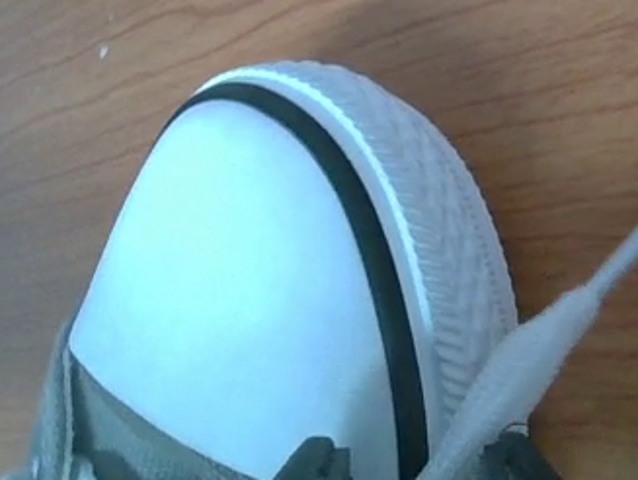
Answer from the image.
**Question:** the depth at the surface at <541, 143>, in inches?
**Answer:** 4.7in

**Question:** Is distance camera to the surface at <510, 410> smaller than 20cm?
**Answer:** Yes

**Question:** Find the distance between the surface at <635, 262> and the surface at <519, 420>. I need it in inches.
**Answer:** 1.2in

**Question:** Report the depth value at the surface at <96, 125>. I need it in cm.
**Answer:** 21.7cm

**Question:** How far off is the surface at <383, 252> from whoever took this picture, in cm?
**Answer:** 9.9cm

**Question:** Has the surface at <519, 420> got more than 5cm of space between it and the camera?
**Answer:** Yes

